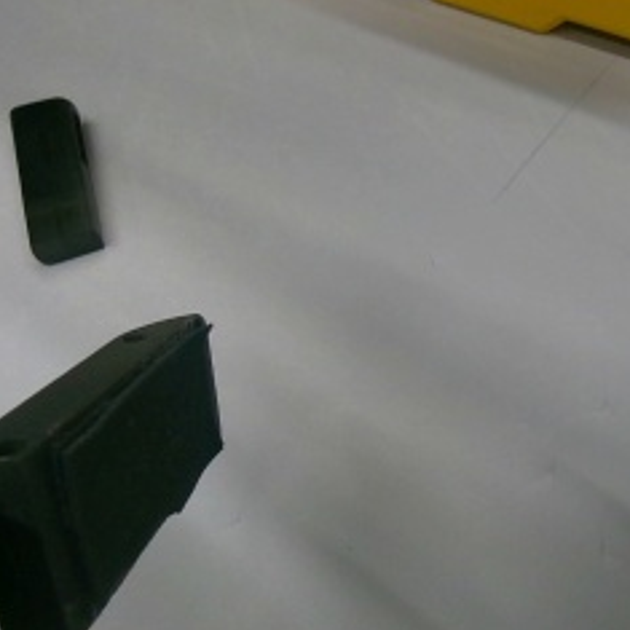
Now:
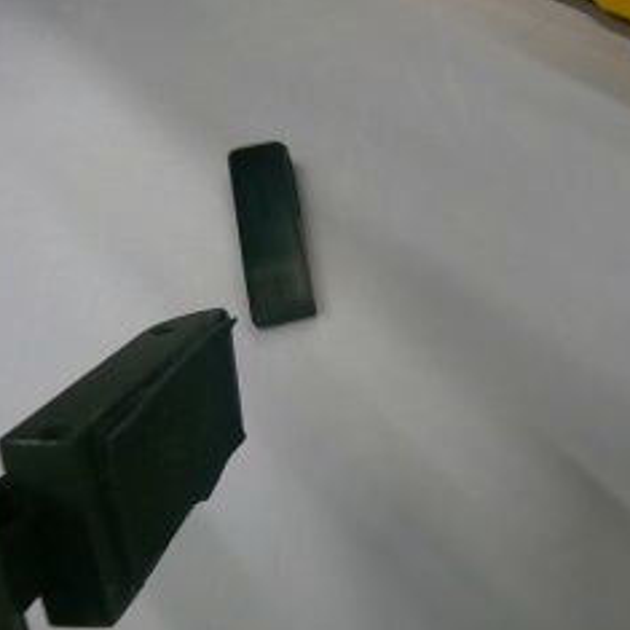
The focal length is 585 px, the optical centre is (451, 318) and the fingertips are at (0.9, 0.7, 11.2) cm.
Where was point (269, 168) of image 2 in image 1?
[51, 122]
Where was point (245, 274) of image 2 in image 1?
[25, 212]
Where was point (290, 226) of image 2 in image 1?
[75, 171]
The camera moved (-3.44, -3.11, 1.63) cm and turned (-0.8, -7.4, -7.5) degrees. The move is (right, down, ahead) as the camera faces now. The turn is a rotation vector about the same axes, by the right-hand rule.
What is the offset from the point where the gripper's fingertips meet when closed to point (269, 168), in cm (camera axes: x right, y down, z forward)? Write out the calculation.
In image 1: (51, 122)
Lens distortion: small
Corrected for the turn = (51, 122) rotated by (0.8, 7.4, 7.5) degrees = (178, 85)
Parallax in x = 178 − 269 = -91 px
Pixels from centre = 178 − 451 = -273 px
Depth = (focal length × move right − pixels from centre × move ahead) / parallax = (585 × (-3.44) − (-273) × 1.63) / (-91) = (-2012.4 − (-444.99)) / (-91) = -1567.41 / (-91) = 17.2 cm
Right of the camera = (x − centre x) × depth / focal length = (269 − 451) × 17.2 / 585 = -5.4 cm
Down from the camera = (y − centre y) × depth / focal length = (168 − 318) × 17.2 / 585 = -4.4 cm
From the fingertips = (right, down, depth) − fingertips = (-5.4, -4.4, 17.2) − (0.9, 0.7, 11.2) = (-6.3, -5.1, 6.0) cm
Between the fingers? no
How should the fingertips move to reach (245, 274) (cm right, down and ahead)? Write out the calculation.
In image 1: (25, 212)
Lens distortion: small
Corrected for the turn = (25, 212) rotated by (0.8, 7.4, 7.5) degrees = (146, 166)
Parallax in y = 166 − 274 = -108 px
Pixels from centre = 166 − 318 = -152 px
Depth = (focal length × move down − pixels from centre × move ahead) / parallax = (585 × (-3.11) − (-152) × 1.63) / (-108) = (-1819.35 − (-247.76)) / (-108) = -1571.59 / (-108) = 14.6 cm
Right of the camera = (x − centre x) × depth / focal length = (245 − 451) × 14.6 / 585 = -5.1 cm
Down from the camera = (y − centre y) × depth / focal length = (274 − 318) × 14.6 / 585 = -1.1 cm
From the fingertips = (right, down, depth) − fingertips = (-5.1, -1.1, 14.6) − (0.9, 0.7, 11.2) = (-6.0, -1.8, 3.4) cm
Between the fingers? no
